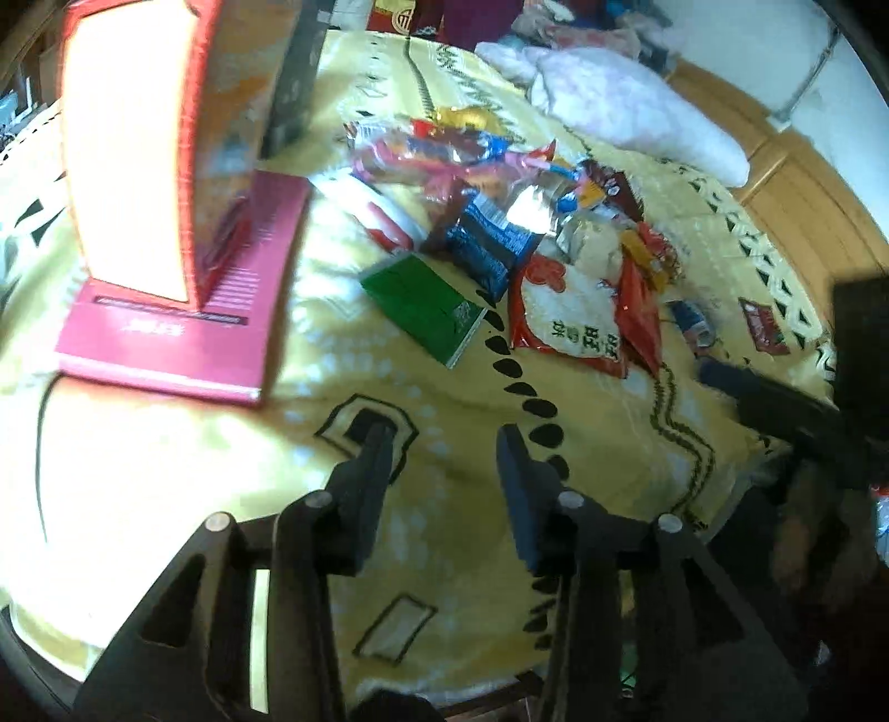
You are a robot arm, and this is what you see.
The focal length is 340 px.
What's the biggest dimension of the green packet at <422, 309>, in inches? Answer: Around 2.7 inches, longest side.
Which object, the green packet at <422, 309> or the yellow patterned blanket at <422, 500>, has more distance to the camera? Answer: I'd go with the green packet.
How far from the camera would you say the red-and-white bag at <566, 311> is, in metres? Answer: 0.214 metres.
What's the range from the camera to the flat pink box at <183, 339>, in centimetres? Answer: Roughly 11.8 centimetres from the viewpoint.
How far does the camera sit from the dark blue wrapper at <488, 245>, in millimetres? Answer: Somewhere near 212 millimetres.
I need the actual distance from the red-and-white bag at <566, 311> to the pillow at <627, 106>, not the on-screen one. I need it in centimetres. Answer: ~78.9 centimetres
